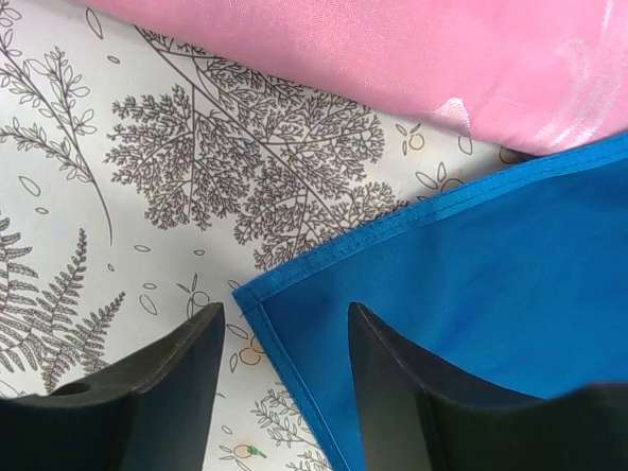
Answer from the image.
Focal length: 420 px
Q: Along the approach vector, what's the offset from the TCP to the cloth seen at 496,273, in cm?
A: 2.2 centimetres
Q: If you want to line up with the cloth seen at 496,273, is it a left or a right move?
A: right
